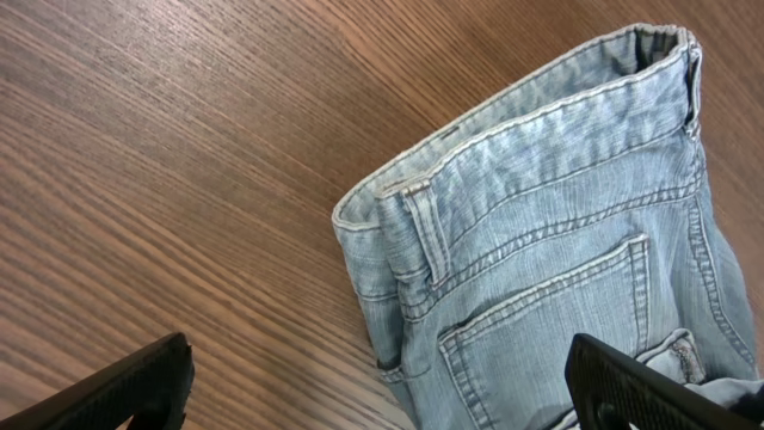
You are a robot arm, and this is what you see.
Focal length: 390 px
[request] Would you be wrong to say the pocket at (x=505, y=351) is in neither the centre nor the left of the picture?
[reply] No
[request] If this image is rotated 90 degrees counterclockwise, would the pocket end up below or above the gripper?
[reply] Above
